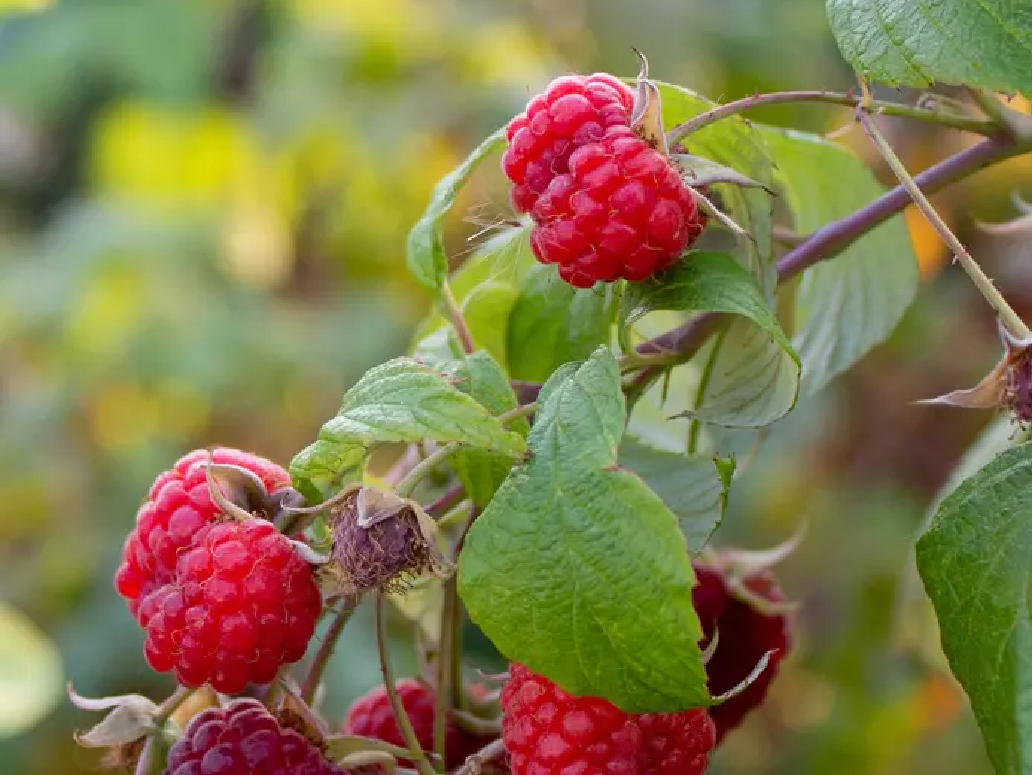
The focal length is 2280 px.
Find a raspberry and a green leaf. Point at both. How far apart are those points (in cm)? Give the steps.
Raspberry: at (599, 757), depth ≈ 22.4 cm
Green leaf: at (587, 558), depth ≈ 20.9 cm
Offset across the image ≈ 2.0 cm
Depth offset = 22.4 - 20.9 = 1.5 cm
Distance = sqrt(offset across the image^2 + depth offset^2) = sqrt(2.0^2 + 1.5^2) = 2.5 cm
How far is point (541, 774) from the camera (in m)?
0.224
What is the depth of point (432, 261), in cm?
24.4
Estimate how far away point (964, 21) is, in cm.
22.1
